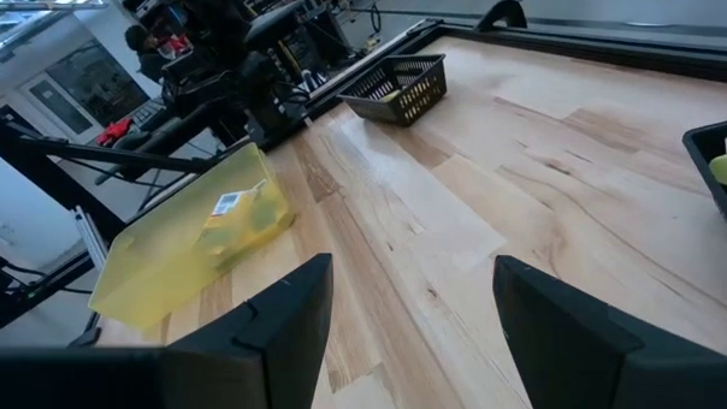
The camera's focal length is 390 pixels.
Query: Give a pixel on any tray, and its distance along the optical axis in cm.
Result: (x=190, y=243), 46cm
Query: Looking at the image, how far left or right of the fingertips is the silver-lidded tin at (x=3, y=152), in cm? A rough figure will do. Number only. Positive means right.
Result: Not visible.
